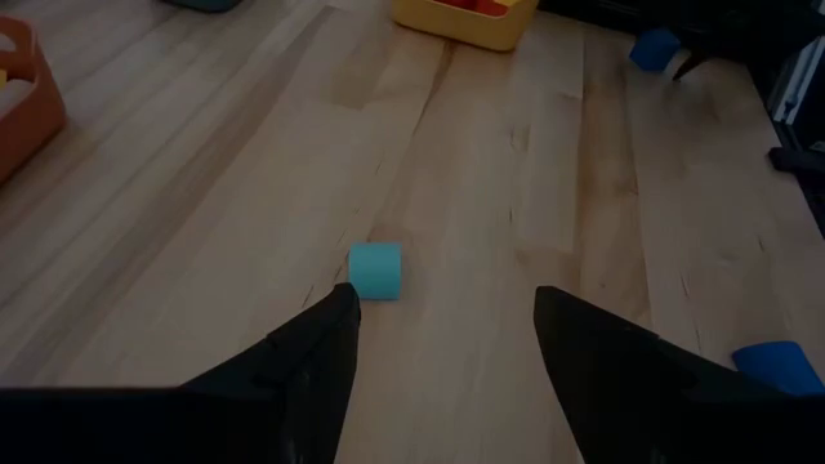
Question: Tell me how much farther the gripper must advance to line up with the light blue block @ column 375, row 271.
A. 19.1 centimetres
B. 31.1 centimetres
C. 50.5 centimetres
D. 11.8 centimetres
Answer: D

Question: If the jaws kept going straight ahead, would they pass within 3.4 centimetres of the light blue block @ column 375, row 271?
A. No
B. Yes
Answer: A

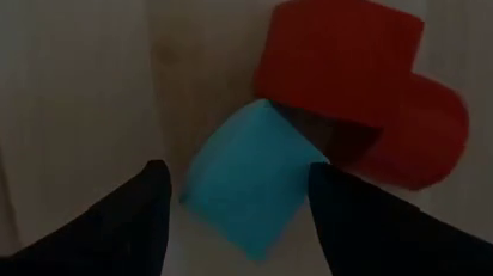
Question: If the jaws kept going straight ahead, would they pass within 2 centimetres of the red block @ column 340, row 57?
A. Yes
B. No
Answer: B

